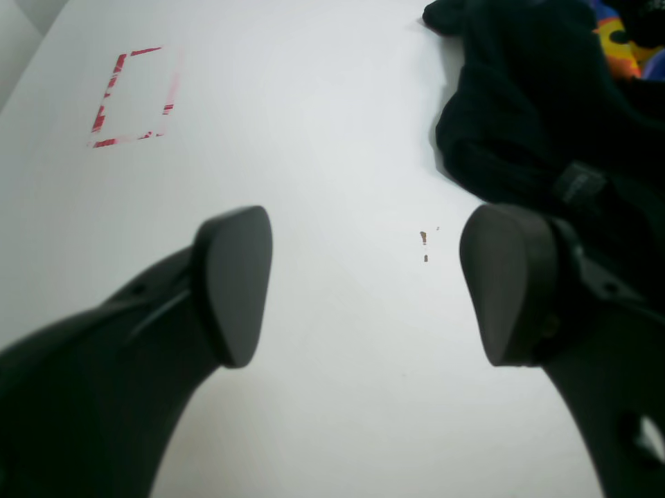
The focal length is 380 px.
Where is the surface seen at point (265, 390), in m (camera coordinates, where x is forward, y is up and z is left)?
(0.225, -0.082, 0.038)

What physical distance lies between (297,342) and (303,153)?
159 mm

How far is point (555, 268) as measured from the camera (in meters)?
0.069

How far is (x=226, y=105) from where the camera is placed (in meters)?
0.378

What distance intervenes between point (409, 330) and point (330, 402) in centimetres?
5.9

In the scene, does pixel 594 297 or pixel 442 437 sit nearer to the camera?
pixel 594 297

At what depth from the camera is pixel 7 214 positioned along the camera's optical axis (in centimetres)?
38.3

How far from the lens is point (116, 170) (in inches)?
14.60

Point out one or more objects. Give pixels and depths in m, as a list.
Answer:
- small sewn tag (578,183): 0.211 m

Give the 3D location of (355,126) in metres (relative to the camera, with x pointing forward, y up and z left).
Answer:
(0.314, 0.101, -0.020)

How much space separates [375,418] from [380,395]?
12mm

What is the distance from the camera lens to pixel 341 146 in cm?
30.7

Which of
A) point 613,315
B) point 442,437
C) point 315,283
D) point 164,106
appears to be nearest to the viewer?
point 613,315

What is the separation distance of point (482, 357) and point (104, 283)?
27.5 cm

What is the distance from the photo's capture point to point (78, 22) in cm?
56.8

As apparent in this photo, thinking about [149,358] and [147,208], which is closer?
[149,358]

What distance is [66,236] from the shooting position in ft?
1.128

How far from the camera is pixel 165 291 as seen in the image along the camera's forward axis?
0.257 ft
